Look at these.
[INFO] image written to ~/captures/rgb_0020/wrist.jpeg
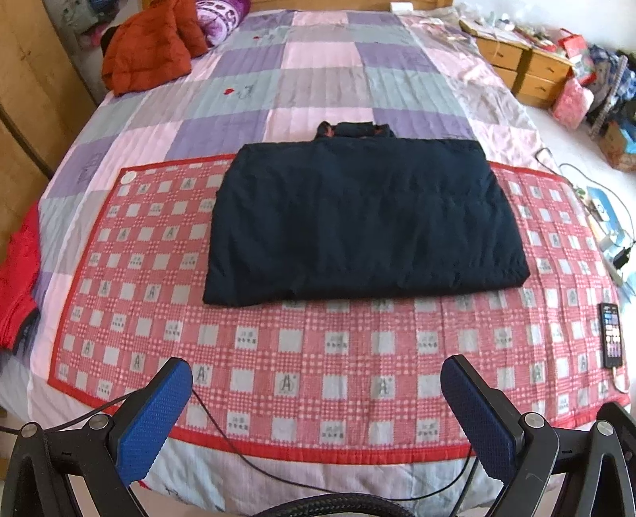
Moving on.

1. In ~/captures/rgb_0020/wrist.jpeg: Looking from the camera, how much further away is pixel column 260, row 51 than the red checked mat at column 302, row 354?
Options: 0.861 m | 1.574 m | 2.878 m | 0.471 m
0.471 m
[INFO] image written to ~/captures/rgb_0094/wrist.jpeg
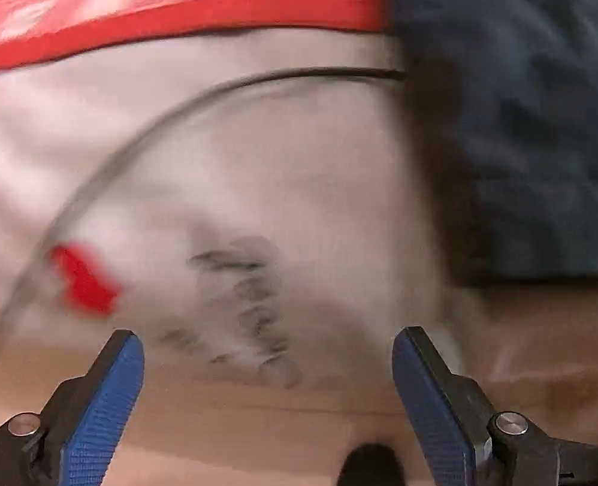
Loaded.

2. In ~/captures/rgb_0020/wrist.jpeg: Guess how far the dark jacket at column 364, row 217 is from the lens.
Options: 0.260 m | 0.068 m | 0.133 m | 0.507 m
0.507 m
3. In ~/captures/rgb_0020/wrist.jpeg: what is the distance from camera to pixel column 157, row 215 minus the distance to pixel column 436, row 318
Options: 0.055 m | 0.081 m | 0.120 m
0.120 m
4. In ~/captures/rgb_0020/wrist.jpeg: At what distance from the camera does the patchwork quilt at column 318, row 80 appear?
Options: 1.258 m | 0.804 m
0.804 m
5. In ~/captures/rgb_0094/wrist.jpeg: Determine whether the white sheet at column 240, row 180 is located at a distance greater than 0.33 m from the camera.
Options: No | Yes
No
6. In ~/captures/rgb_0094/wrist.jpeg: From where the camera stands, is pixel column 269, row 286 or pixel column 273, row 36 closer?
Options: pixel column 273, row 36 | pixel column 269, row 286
pixel column 269, row 286
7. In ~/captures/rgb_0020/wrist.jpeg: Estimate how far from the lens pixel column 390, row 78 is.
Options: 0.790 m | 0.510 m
0.790 m
